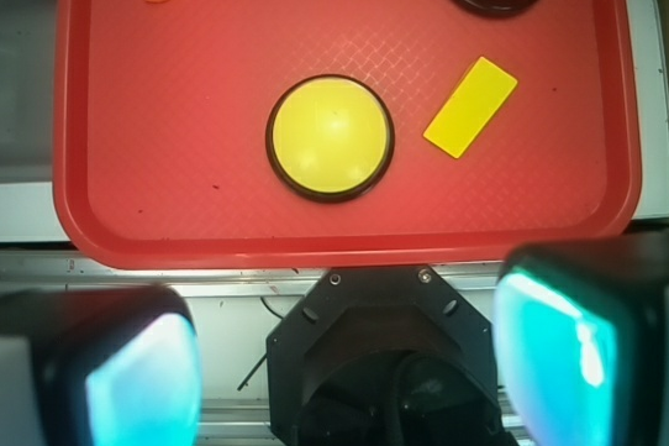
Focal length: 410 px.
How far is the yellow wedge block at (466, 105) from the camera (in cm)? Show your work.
True span ≈ 3.5 cm
Opposite edges: (452, 94), (488, 121)
Apparent span = √((488 − 452)² + (121 − 94)²) = 45 px
Distance = focal length × true span ÷ apparent span = 410 × 3.5 ÷ 45 = 31.9 cm
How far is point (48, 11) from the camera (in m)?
0.33
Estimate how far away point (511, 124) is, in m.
0.31
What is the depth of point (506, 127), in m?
0.31
